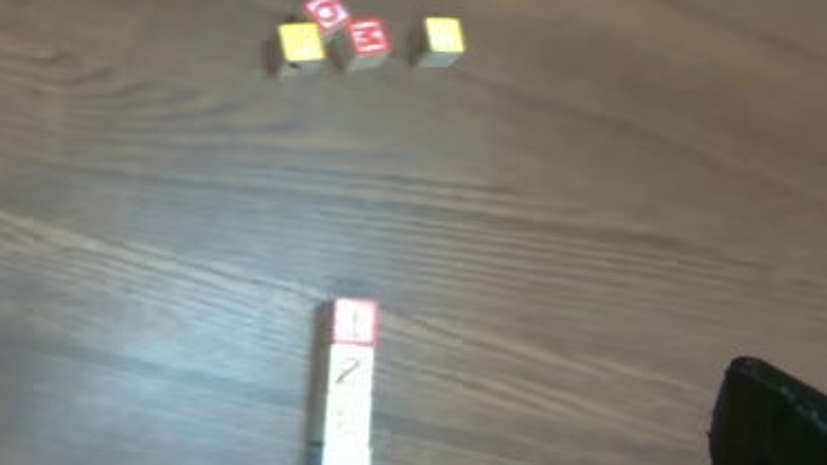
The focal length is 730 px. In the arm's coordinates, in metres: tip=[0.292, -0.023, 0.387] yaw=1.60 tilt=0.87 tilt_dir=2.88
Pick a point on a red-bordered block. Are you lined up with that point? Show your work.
Red-bordered block: pixel (352, 316)
Spot straight below the gripper: (102, 411)
Offset right in the image ≈ 0.152 m
Offset up in the image ≈ 0.063 m
Image right, in the arm's axes = (cos(yaw), sin(yaw)) = (cos(1.60), sin(1.60)) = (-0.029, 1.000)
Image up, in the arm's axes = (-sin(yaw), cos(yaw)) = (-1.000, -0.029)
Move = offset right · image right + offset up · image up = 0.152 · (-0.029, 1.000) + 0.063 · (-1.000, -0.029) = (-0.067, 0.150) m
New position = tip + move = (0.292, -0.023) + (-0.067, 0.150) = (0.225, 0.127) m
Length of the move = √((-0.067)² + 0.150²) = 0.164 m
Lined up (within 0.02 m)? 0.164 ≥ 0.02, so no
